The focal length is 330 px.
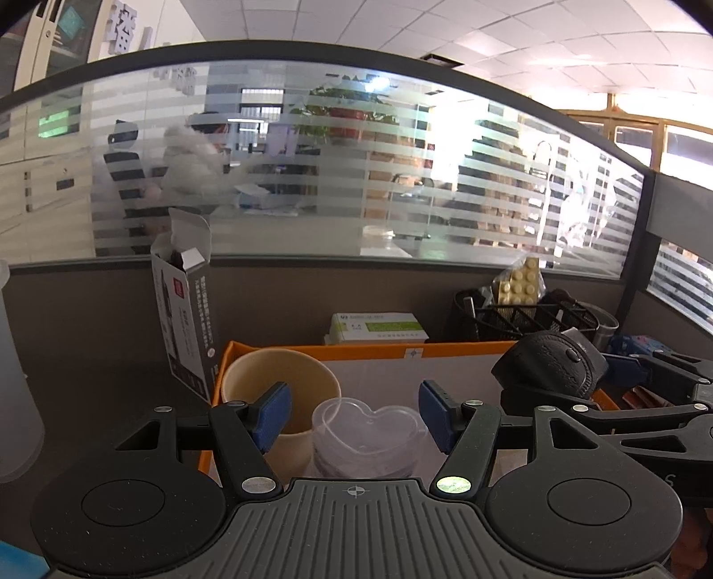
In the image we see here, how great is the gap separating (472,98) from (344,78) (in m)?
0.137

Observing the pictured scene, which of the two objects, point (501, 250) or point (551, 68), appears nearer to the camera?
point (501, 250)

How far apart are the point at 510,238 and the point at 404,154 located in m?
0.173

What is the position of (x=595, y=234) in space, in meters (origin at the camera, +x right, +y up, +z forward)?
(0.364, 0.112, 0.404)

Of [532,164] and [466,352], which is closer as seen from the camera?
[466,352]

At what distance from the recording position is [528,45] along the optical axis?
7.742ft

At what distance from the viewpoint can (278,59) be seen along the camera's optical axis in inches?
9.30

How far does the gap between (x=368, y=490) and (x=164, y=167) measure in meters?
0.322

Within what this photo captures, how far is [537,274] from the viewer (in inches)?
15.26

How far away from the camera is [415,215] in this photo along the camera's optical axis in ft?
1.110

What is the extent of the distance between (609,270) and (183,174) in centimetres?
62.6

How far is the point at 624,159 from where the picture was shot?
0.356 metres

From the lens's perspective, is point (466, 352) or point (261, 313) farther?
point (261, 313)

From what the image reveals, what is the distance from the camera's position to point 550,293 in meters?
0.403

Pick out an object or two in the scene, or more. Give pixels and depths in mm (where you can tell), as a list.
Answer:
- orange-rimmed box (370, 353): 249 mm
- clear heart-shaped plastic container (372, 434)
- green-and-white packet (379, 328): 346 mm
- open tall carton (185, 312): 258 mm
- paper cup (279, 379)

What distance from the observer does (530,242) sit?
1.260 ft

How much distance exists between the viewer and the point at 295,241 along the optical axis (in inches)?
12.78

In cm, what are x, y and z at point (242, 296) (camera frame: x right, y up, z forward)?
(-11.9, 1.1, 32.9)
